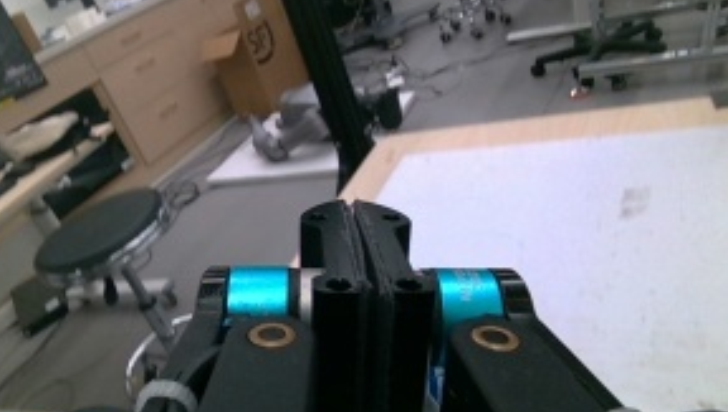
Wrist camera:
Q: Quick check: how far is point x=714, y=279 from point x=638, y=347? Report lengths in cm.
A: 9.7
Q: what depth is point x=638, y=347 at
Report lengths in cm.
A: 43.0
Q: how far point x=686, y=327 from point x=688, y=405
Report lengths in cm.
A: 7.3
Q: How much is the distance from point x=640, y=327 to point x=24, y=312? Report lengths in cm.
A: 220.4
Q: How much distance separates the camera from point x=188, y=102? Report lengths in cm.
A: 303.9
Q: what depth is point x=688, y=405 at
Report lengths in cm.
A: 38.1
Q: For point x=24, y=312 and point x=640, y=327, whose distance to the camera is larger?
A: point x=24, y=312
